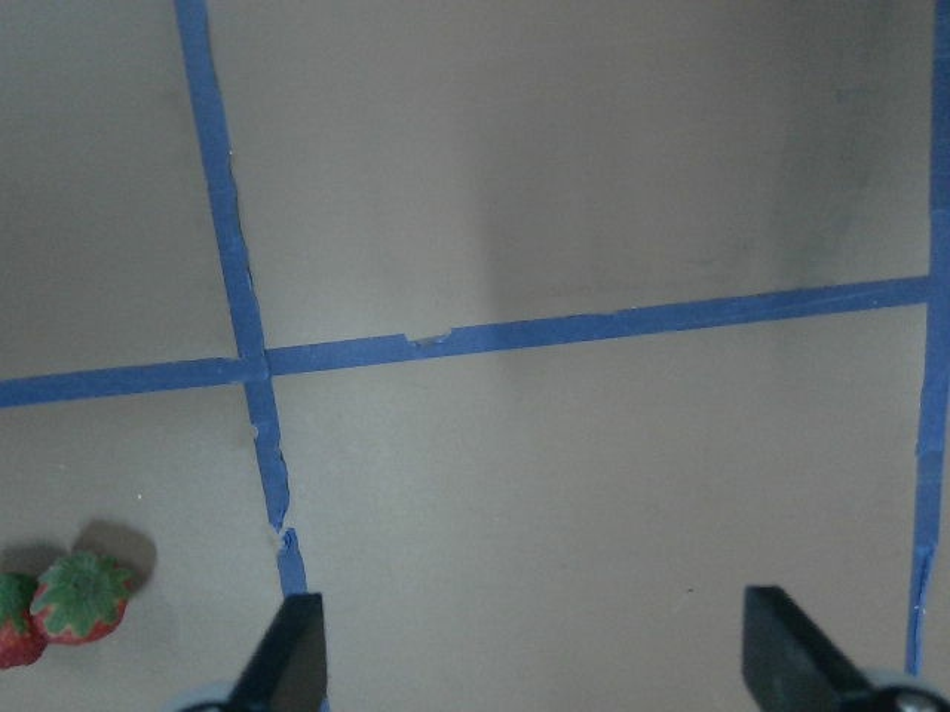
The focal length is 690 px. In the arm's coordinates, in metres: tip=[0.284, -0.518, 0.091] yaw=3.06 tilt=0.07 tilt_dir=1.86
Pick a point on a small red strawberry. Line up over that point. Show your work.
Small red strawberry: at (77, 607)
Going straight down, the gripper lands at: (506, 471)
Gap right in the picture ≈ -0.149 m
Gap up in the picture ≈ -0.036 m
Picture right, in the arm's axes = (cos(yaw), sin(yaw)) = (cos(3.06), sin(3.06)) = (-0.997, 0.082)
Picture up, in the arm's axes = (-sin(yaw), cos(yaw)) = (-0.082, -0.997)
Move = gap right · picture right + gap up · picture up = -0.149 · (-0.997, 0.082) + (-0.036) · (-0.082, -0.997) = (0.152, 0.024) m
New position = tip + move = (0.284, -0.518) + (0.152, 0.024) = (0.436, -0.494) m
Distance to move = √(0.152² + 0.024²) = 0.154 m
Lined up before the move (within 0.02 m)? 0.154 ≥ 0.02, so no
